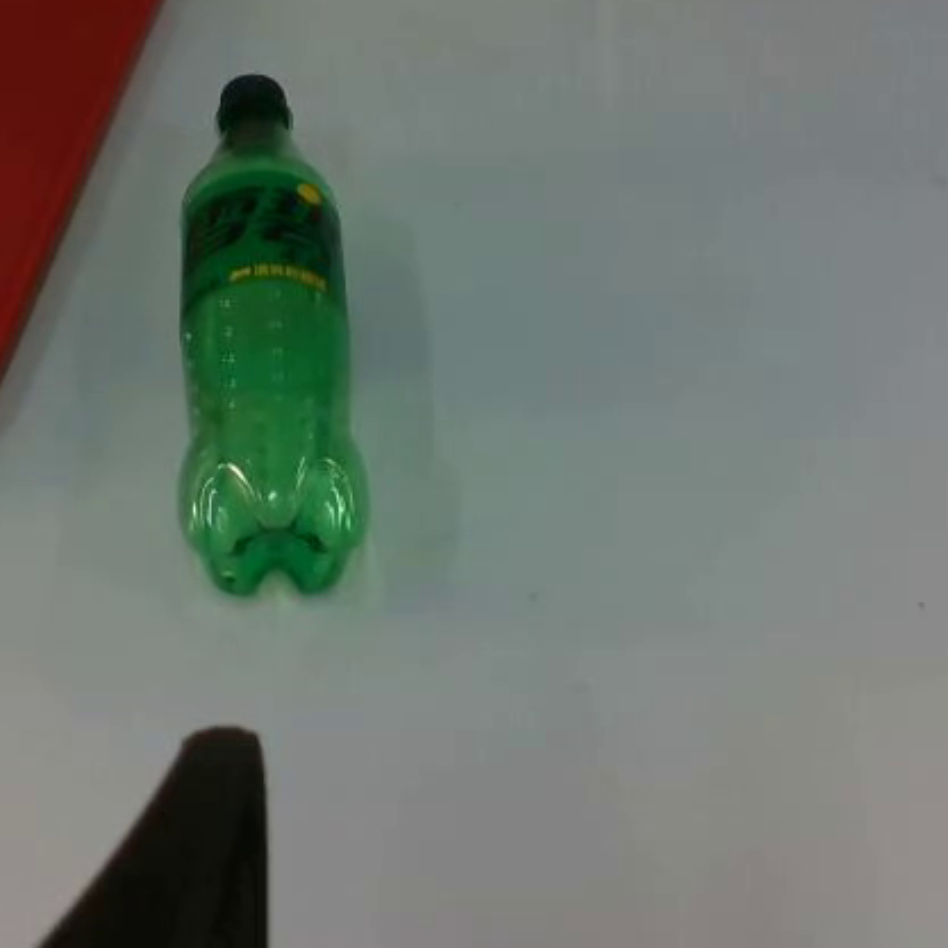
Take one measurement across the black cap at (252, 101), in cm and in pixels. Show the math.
Actual span ≈ 2.7 cm
Edge pixels: (219, 105), (285, 99)
Apparent span = √((285 − 219)² + (105 − 99)²) = 66 px
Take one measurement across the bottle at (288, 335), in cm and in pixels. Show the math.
Actual span ≈ 5.8 cm
Edge pixels: (183, 335), (348, 335)
Apparent span = 348 − 183 = 165 px
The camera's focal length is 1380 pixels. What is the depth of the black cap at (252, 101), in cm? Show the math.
Depth = focal length × actual span ÷ apparent span = 1380 × 2.7 ÷ 66 = 56.5 cm
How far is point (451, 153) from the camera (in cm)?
61.3
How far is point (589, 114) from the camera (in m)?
0.627
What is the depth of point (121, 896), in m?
0.085
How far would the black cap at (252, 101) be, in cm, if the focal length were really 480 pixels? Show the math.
Depth = focal length × actual span ÷ apparent span = 480 × 2.7 ÷ 66 = 19.6 cm
